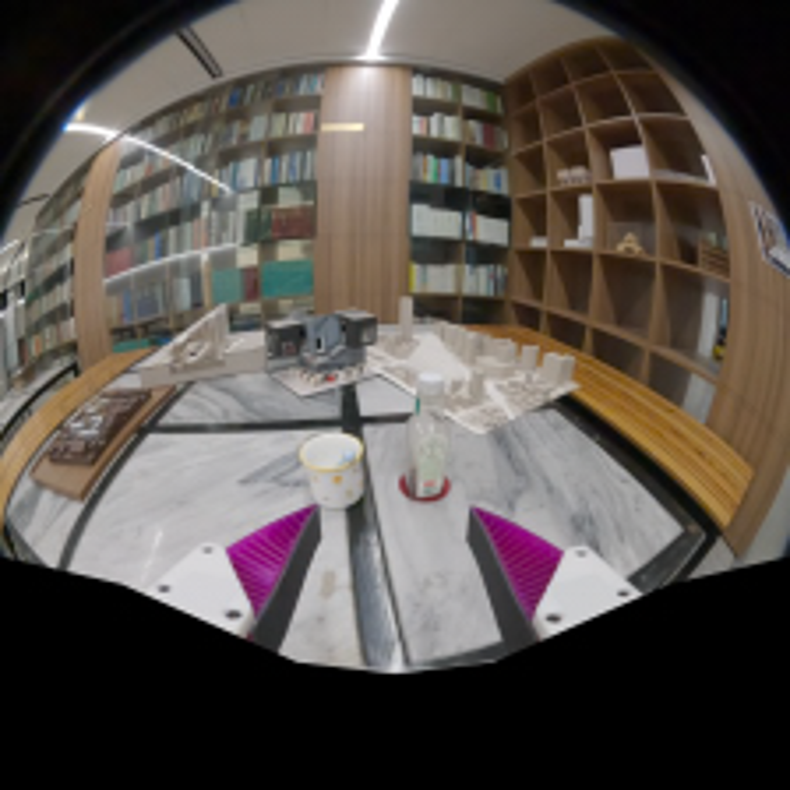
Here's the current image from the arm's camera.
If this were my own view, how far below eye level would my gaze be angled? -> Roughly 25 deg
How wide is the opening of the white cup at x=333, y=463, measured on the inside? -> Roughly 8.6 cm
